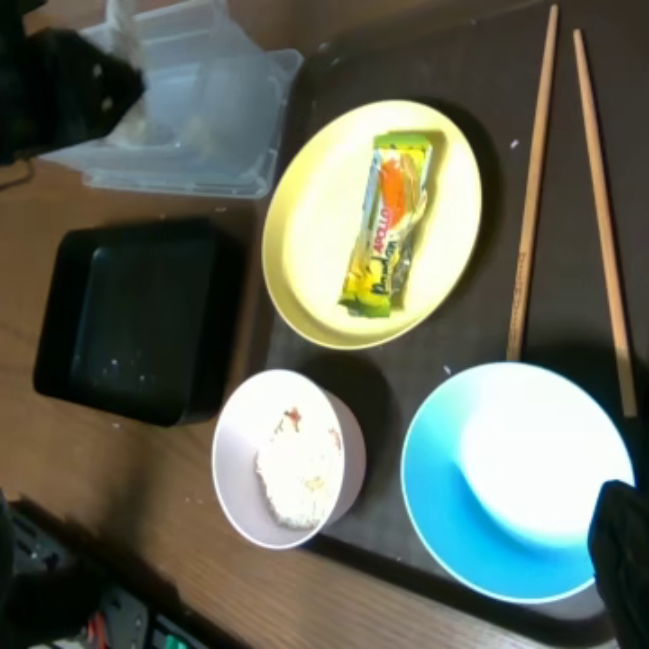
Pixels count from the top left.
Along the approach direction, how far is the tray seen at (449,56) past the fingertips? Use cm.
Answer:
39.2 cm
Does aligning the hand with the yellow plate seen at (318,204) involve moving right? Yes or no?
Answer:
Yes
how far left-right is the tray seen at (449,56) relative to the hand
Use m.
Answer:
Right: 0.113 m
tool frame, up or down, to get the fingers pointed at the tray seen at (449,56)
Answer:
Up
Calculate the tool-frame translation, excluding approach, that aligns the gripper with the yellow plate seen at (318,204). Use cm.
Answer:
Right: 2.0 cm, then down: 4.0 cm
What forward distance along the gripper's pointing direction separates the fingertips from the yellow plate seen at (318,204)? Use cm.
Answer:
39.9 cm
